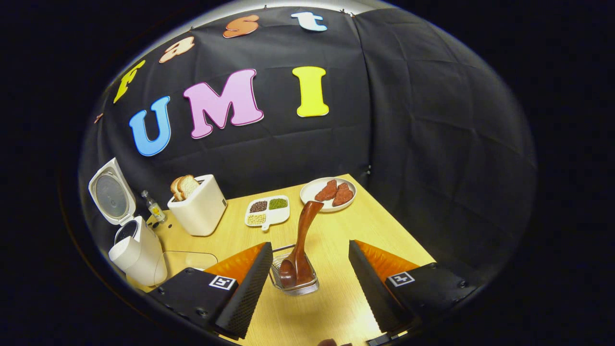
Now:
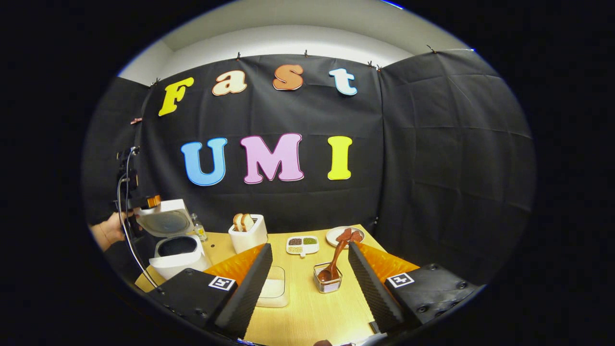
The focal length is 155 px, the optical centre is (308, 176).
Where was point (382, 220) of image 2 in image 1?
[377, 170]
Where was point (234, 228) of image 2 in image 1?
[175, 197]
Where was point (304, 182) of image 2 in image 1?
[266, 123]
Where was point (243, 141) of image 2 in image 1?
[186, 92]
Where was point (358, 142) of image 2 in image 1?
[334, 74]
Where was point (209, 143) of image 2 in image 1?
[153, 106]
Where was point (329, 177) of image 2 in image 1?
[299, 113]
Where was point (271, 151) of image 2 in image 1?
[218, 94]
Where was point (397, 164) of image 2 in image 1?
[388, 98]
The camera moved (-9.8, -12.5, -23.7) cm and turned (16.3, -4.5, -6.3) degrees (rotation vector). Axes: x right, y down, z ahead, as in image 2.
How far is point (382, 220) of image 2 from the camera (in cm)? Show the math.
Match in image 1: (377, 170)
Lens distortion: too large to triangulate
Depth: about 104.7 cm
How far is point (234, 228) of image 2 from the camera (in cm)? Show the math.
Match in image 1: (175, 197)
Lens distortion: too large to triangulate
Depth: about 62.2 cm
